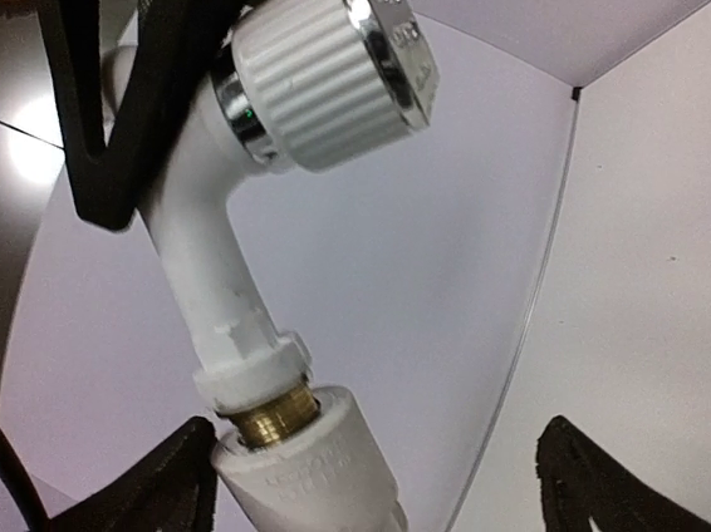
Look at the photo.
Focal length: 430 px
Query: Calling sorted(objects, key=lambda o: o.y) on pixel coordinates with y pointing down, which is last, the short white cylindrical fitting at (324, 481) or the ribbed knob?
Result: the short white cylindrical fitting
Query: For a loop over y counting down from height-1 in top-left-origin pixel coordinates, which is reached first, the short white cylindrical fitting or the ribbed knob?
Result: the short white cylindrical fitting
